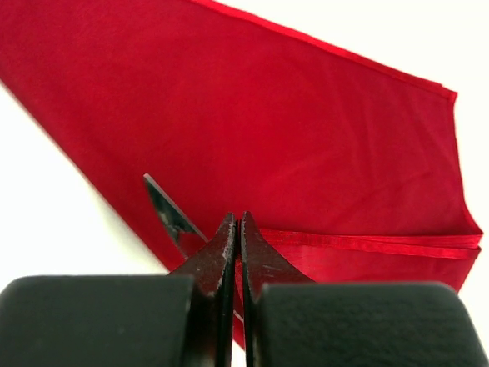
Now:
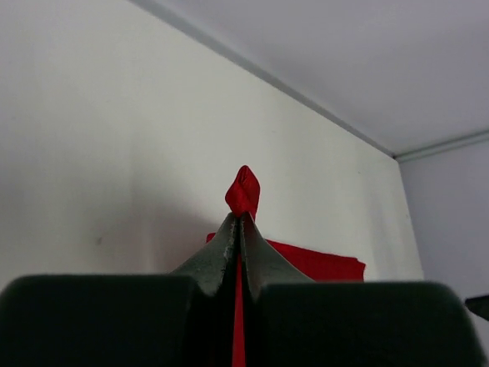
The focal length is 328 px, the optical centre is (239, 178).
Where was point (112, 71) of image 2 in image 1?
out of view
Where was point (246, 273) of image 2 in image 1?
on the gripper
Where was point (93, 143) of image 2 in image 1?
out of view
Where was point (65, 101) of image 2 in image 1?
out of view
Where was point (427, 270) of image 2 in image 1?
out of view
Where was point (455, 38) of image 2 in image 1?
out of view
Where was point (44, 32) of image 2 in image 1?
out of view
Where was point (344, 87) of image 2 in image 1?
out of view
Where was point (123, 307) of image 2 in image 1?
on the gripper
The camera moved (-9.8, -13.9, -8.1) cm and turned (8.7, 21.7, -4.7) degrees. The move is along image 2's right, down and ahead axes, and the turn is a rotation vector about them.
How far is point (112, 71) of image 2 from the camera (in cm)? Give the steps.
Match in image 1: out of view, so can't triangulate
Estimated depth ≈ 24.7 cm
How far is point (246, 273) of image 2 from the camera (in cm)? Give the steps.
Match in image 1: it moves with the camera, so can't triangulate
Estimated depth ≈ 8.4 cm
